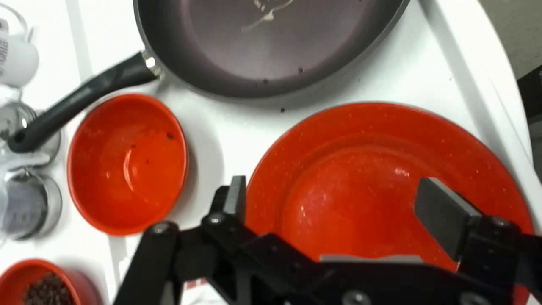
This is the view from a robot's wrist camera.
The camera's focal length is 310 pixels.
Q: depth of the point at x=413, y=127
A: About 297 mm.
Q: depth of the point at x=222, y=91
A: About 327 mm.
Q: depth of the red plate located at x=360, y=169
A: About 316 mm.
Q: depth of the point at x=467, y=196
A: About 284 mm.
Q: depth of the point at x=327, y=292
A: About 73 mm.
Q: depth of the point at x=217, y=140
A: About 366 mm.
